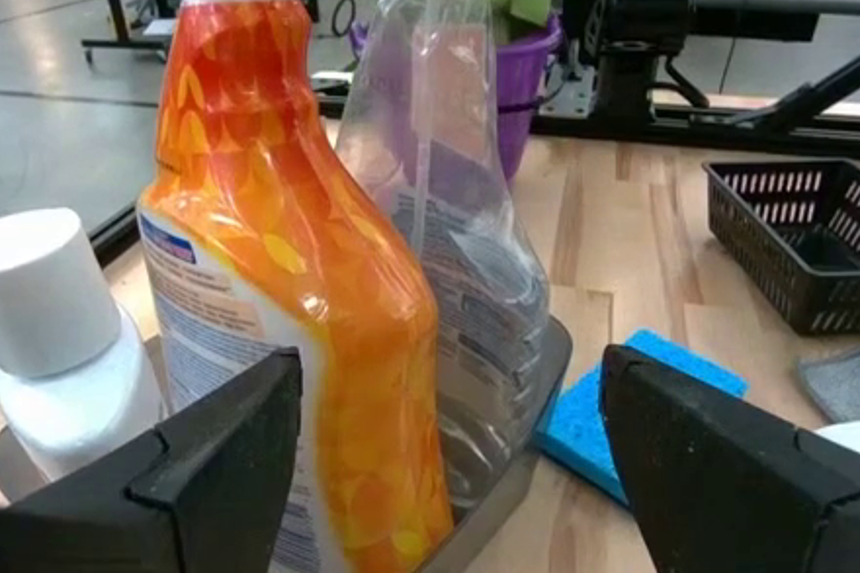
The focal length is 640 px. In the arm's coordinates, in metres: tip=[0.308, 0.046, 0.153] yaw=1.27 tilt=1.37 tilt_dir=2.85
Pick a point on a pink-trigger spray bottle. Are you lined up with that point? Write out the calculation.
Pink-trigger spray bottle: pixel (448, 198)
Going straight down, the gripper lands: below the image
Offset right in the image ≈ 0.008 m
Offset up in the image ≈ 0.118 m
Image right, in the arm's axes = (cos(yaw), sin(yaw)) = (cos(1.27), sin(1.27)) = (0.296, 0.955)
Image up, in the arm's axes = (-sin(yaw), cos(yaw)) = (-0.955, 0.296)
Move = offset right × image right + offset up × image up = 0.008 × (0.296, 0.955) + 0.118 × (-0.955, 0.296) = (-0.110, 0.043) m
Target = tip + move = (0.308, 0.046) + (-0.110, 0.043) = (0.198, 0.089) m
Length of the move = √((-0.110)² + 0.043²) = 0.118 m
Lined up (within 0.02 m)? 0.118 ≥ 0.02, so no
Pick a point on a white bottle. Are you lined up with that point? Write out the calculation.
White bottle: pixel (59, 364)
Going straight down, the gripper lands: below the image
Offset right in the image ≈ -0.083 m
Offset up in the image ≈ 0.020 m
Image right, in the arm's axes = (cos(yaw), sin(yaw)) = (cos(1.27), sin(1.27)) = (0.296, 0.955)
Image up, in the arm's axes = (-sin(yaw), cos(yaw)) = (-0.955, 0.296)
Move = offset right × image right + offset up × image up = -0.083 × (0.296, 0.955) + 0.020 × (-0.955, 0.296) = (-0.044, -0.073) m
Target = tip + move = (0.308, 0.046) + (-0.044, -0.073) = (0.264, -0.027) m
Length of the move = √((-0.044)² + (-0.073)²) = 0.085 m
Lined up (within 0.02 m)? 0.085 ≥ 0.02, so no
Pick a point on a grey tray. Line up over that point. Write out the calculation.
Grey tray: pixel (526, 417)
Going straight down, the gripper lands: below the image
Offset right in the image ≈ 0.038 m
Offset up in the image ≈ 0.100 m
Image right, in the arm's axes = (cos(yaw), sin(yaw)) = (cos(1.27), sin(1.27)) = (0.296, 0.955)
Image up, in the arm's axes = (-sin(yaw), cos(yaw)) = (-0.955, 0.296)
Move = offset right × image right + offset up × image up = 0.038 × (0.296, 0.955) + 0.100 × (-0.955, 0.296) = (-0.084, 0.066) m
Target = tip + move = (0.308, 0.046) + (-0.084, 0.066) = (0.224, 0.112) m
Length of the move = √((-0.084)² + 0.066²) = 0.107 m
Lined up before the move (within 0.02 m)? 0.107 ≥ 0.02, so no
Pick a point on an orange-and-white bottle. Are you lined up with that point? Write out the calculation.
Orange-and-white bottle: pixel (286, 276)
Going straight down, the gripper lands: below the image
Offset right in the image ≈ -0.043 m
Offset up in the image ≈ 0.070 m
Image right, in the arm's axes = (cos(yaw), sin(yaw)) = (cos(1.27), sin(1.27)) = (0.296, 0.955)
Image up, in the arm's axes = (-sin(yaw), cos(yaw)) = (-0.955, 0.296)
Move = offset right × image right + offset up × image up = -0.043 × (0.296, 0.955) + 0.070 × (-0.955, 0.296) = (-0.080, -0.020) m
Target = tip + move = (0.308, 0.046) + (-0.080, -0.020) = (0.228, 0.026) m
Length of the move = √((-0.080)² + (-0.020)²) = 0.082 m
Lined up (within 0.02 m)? 0.082 ≥ 0.02, so no
